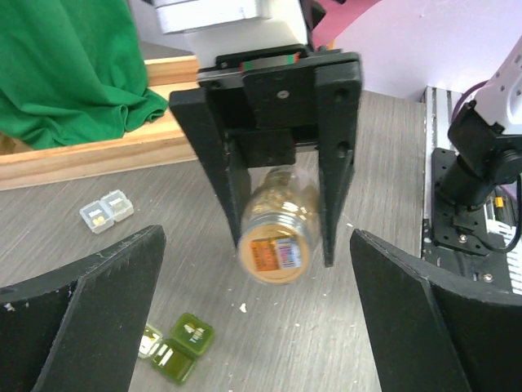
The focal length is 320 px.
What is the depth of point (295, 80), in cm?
16.5
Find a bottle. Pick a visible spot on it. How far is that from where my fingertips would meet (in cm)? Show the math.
Where the fingertips would meet: at (256, 233), depth ≈ 14.9 cm
Bottle: at (280, 222), depth ≈ 16.6 cm
Forward = object depth - fingertip depth = 16.6 - 14.9 = 1.7 cm
Right of the fingertips ≈ 1.2 cm
Down from the fingertips ≈ -0.4 cm
Straight-line distance = √(forward² + right² + down²) = √(1.7² + 1.2² + (-0.4)²) = 2.1 cm
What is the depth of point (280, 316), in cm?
35.5
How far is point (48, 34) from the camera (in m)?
0.408
